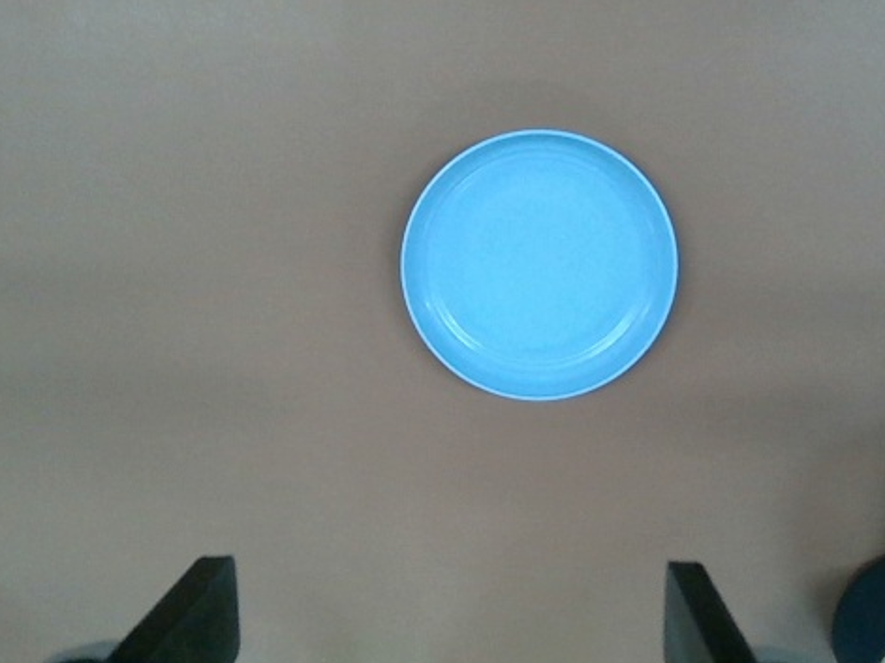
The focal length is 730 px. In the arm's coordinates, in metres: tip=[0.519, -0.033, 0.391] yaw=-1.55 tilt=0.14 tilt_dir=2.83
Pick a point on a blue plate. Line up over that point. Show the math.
Blue plate: at (536, 246)
Spot straight below the gripper: (509, 266)
Offset right in the image ≈ 0.020 m
Offset up in the image ≈ 0.015 m
Image right, in the arm's axes = (cos(yaw), sin(yaw)) = (cos(-1.55), sin(-1.55)) = (0.021, -1.000)
Image up, in the arm's axes = (-sin(yaw), cos(yaw)) = (1.000, 0.021)
Move = offset right × image right + offset up × image up = 0.020 × (0.021, -1.000) + 0.015 × (1.000, 0.021) = (0.015, -0.020) m
Target = tip + move = (0.519, -0.033) + (0.015, -0.020) = (0.534, -0.053) m
Distance to move = √(0.015² + (-0.020)²) = 0.025 m
Lined up before the move (within 0.02 m)? 0.025 ≥ 0.02, so no
